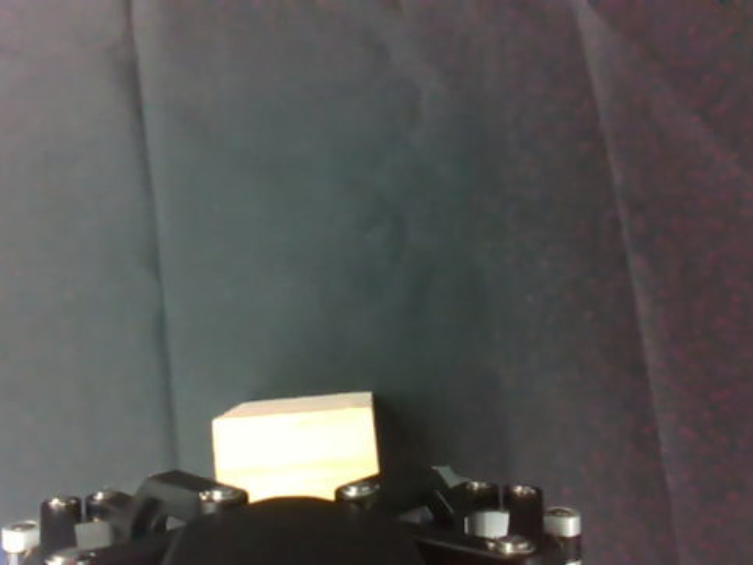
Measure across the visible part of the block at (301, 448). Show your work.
Real span ≈ 6.2 cm
Opposite edges: (214, 456), (376, 442)
Span in pixels = √((376 − 214)² + (456 − 442)²) = 163 px
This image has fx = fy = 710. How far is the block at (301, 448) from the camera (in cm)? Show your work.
Depth = focal length × real span / span in pixels = 710 × 6.2 / 163 = 27.0 cm
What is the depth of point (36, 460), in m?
0.33
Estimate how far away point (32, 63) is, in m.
0.35
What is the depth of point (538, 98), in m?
0.32
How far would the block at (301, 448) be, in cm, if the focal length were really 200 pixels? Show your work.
Depth = focal length × real span / span in pixels = 200 × 6.2 / 163 = 7.6 cm
